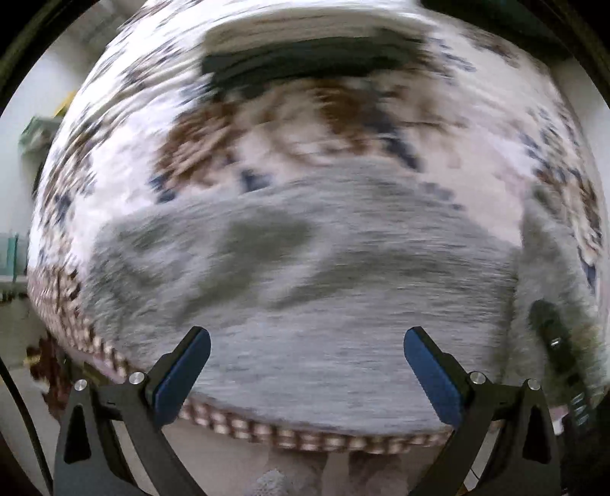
- point (328, 213) distance to camera: 245 mm.
- range to point (201, 279): 239 mm.
- depth at point (311, 63): 263 mm.
- point (209, 422) depth estimate: 259 mm.
- depth margin point (428, 109) over point (332, 353): 33 mm.
- point (139, 324) depth from viewpoint: 239 mm.
